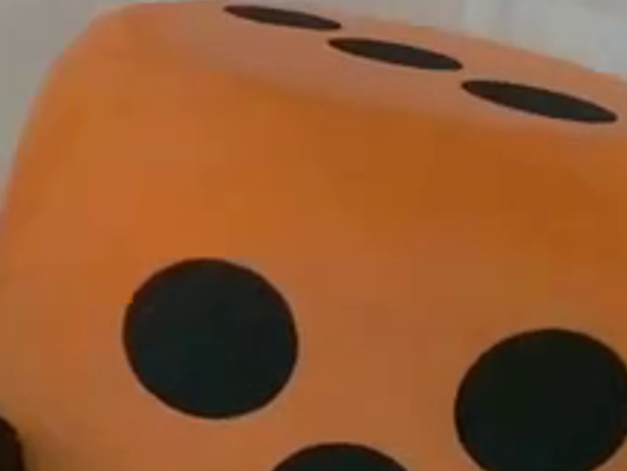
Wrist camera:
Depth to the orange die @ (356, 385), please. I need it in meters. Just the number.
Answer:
0.087
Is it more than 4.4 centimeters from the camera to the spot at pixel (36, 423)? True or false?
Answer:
True.
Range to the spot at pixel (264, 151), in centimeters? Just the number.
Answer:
8.4
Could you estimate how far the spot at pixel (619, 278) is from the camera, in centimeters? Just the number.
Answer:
8.5
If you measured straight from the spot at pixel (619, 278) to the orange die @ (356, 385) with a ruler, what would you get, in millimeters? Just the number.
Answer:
25
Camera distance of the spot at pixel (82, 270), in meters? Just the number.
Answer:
0.087
